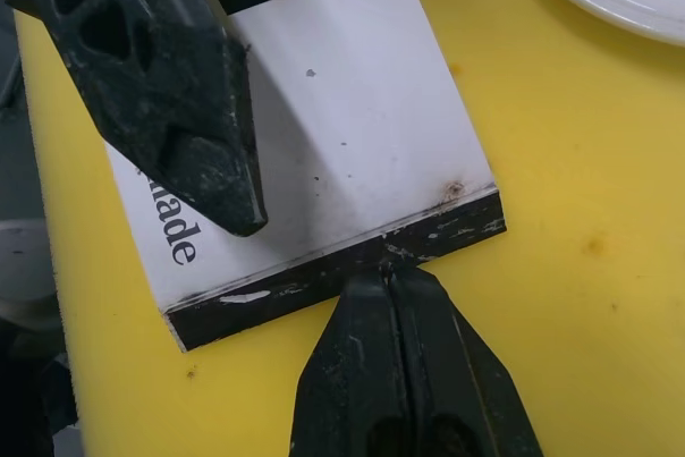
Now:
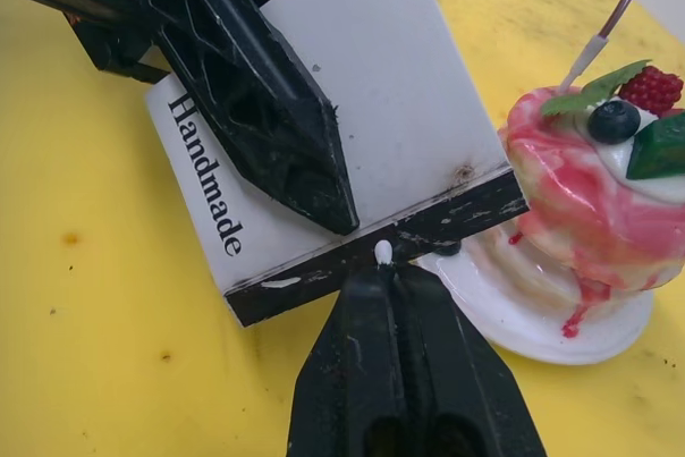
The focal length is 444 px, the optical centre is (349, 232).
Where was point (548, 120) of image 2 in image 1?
out of view
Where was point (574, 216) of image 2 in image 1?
out of view
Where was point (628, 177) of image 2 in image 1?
out of view
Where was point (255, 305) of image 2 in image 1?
moved
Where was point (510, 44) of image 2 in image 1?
out of view
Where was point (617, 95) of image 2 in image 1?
out of view
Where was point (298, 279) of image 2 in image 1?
moved
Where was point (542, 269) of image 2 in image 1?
out of view
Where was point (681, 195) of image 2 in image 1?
out of view
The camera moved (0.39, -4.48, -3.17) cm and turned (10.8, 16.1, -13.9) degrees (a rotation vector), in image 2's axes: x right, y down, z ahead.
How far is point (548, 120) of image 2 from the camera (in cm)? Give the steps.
In image 1: out of view, so can't triangulate
Estimated depth ≈ 15.6 cm
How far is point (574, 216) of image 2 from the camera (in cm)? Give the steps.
In image 1: out of view, so can't triangulate
Estimated depth ≈ 14.5 cm
